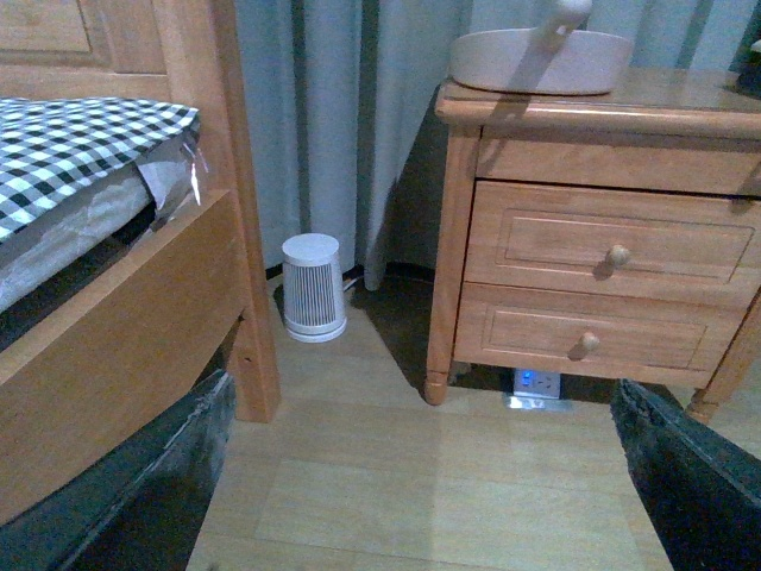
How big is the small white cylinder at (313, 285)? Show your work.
Physical size ≈ 21.3 cm
Edges: (312, 233), (315, 341)
Size in pixels = √((315 − 312)² + (341 − 233)²) = 108 px
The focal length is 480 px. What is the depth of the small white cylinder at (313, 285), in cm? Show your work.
Depth = focal length × physical size ÷ size in pixels = 480 × 21.3 ÷ 108 = 94.7 cm
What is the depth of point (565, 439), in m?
0.73
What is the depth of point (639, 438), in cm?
9.1
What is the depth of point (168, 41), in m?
0.45
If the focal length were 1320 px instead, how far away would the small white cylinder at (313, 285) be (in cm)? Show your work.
Depth = focal length × physical size ÷ size in pixels = 1320 × 21.3 ÷ 108 = 260.3 cm
